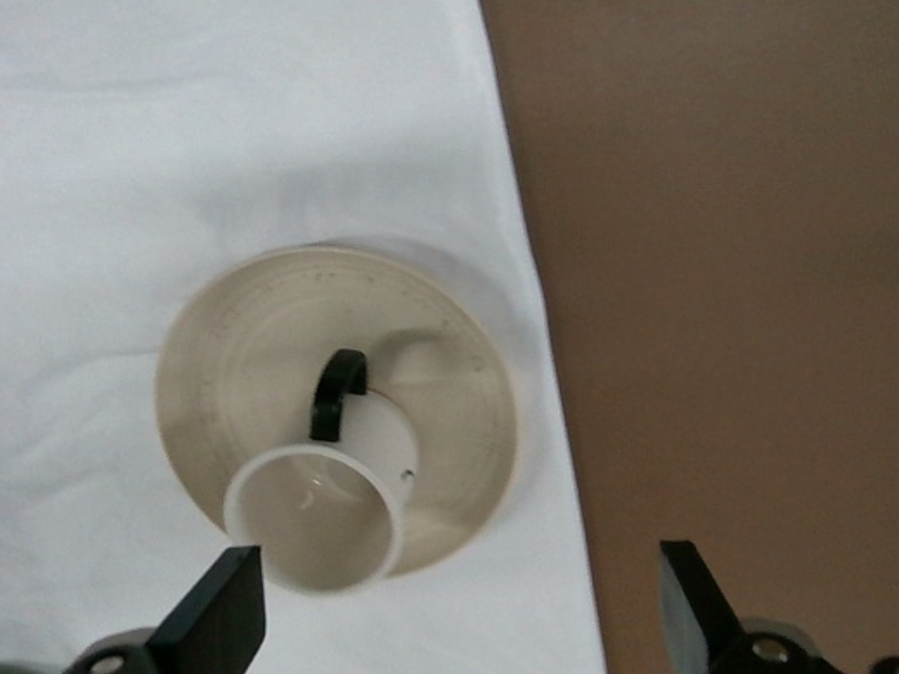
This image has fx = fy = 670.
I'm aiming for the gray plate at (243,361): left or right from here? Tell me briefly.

Easy: left.

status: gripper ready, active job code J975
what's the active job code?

J975

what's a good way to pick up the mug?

grip it gently by its black handle and lift slowly so it doesn't knock the plate.

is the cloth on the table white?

yes, it's white

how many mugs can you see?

just one

